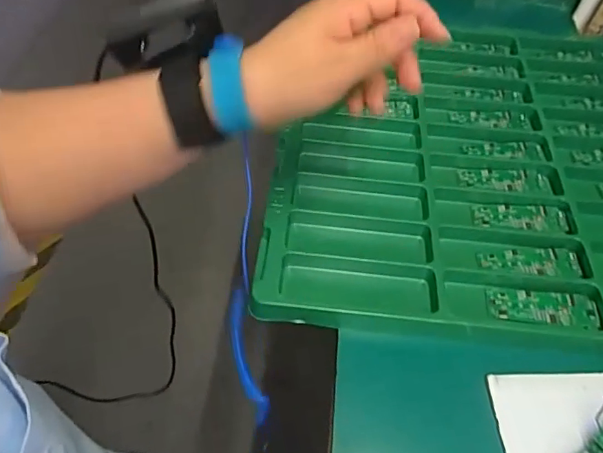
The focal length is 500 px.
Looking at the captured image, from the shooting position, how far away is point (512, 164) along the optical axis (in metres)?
0.451

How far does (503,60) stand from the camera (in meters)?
0.552

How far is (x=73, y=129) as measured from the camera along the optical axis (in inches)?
11.77

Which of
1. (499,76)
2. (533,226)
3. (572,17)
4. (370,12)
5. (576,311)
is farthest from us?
(572,17)

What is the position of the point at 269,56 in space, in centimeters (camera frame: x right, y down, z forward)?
(-1.9, -10.1, 29.5)

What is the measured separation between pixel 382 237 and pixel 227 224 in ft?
2.061

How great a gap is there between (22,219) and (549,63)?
21.21 inches

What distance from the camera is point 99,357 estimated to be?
2.918 ft

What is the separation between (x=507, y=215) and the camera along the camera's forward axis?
0.418m

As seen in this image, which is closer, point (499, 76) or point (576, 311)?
point (576, 311)

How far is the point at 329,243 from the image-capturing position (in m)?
0.403

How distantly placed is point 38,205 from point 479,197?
13.28 inches

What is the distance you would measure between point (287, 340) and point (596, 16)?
77.2 centimetres

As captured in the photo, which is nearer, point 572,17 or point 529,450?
point 529,450

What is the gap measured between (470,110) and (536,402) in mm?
292

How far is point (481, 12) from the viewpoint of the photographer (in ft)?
2.212

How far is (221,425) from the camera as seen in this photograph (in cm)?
87.7

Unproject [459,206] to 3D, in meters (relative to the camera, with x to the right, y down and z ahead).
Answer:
(0.134, -0.017, 0.424)

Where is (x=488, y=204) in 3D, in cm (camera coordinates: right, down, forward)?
(15.8, -1.8, 42.4)

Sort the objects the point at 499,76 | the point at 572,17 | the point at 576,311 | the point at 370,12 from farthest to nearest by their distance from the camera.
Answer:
the point at 572,17, the point at 499,76, the point at 576,311, the point at 370,12

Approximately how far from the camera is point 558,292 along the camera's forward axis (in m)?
0.367

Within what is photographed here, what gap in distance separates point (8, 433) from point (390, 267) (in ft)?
0.863

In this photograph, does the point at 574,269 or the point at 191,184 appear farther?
the point at 191,184
